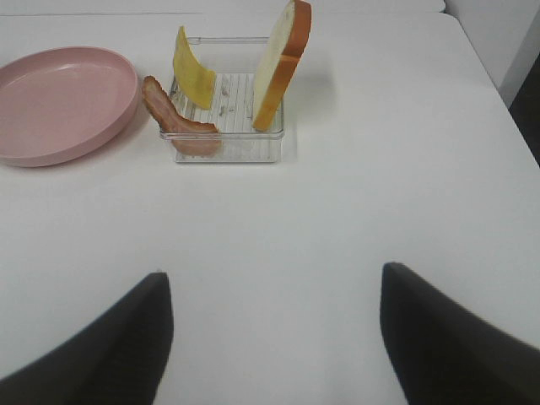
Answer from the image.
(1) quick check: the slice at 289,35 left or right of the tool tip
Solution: Right.
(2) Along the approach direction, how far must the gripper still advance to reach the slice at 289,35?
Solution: 12.8 inches.
